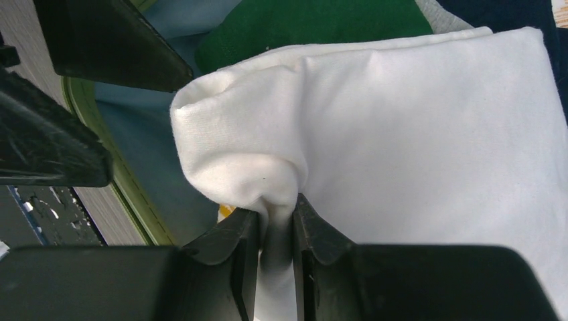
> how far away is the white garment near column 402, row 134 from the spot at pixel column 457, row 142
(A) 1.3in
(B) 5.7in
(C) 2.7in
A
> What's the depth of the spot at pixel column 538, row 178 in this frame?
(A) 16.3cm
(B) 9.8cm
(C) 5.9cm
A
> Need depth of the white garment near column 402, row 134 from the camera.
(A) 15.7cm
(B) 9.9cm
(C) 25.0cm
A
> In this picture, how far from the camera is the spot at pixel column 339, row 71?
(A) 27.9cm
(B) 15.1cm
B
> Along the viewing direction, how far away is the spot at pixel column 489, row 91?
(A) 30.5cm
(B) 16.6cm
B
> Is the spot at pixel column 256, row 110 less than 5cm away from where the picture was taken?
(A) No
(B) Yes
A
